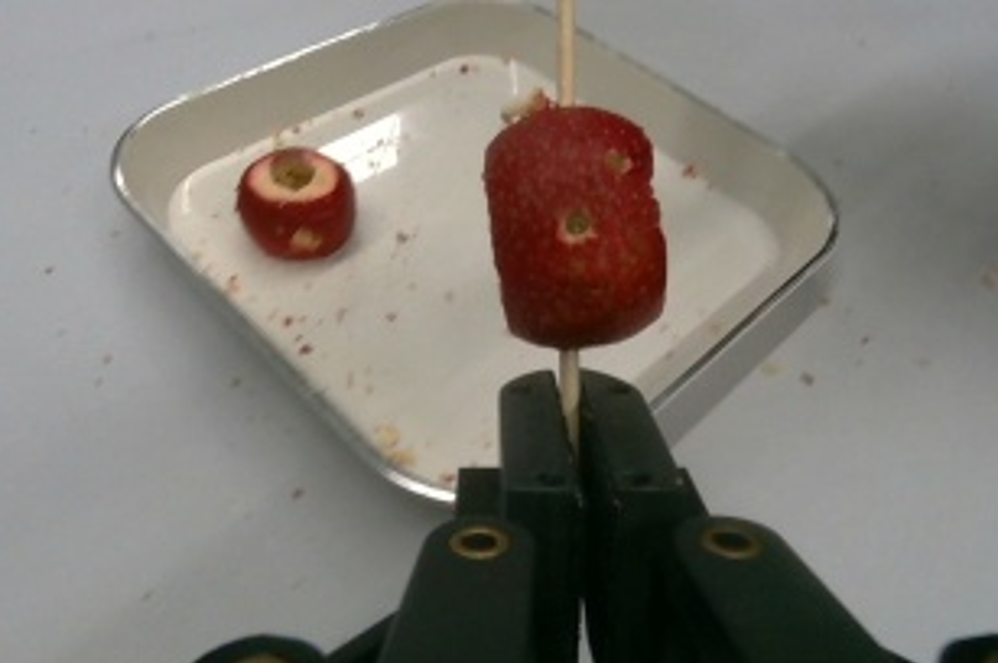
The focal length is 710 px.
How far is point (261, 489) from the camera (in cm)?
14.8
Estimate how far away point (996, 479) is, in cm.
16.6
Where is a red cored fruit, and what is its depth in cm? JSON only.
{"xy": [297, 193], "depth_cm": 17.0}
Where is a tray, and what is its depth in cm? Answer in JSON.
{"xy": [372, 320], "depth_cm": 17.3}
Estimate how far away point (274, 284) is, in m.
0.177
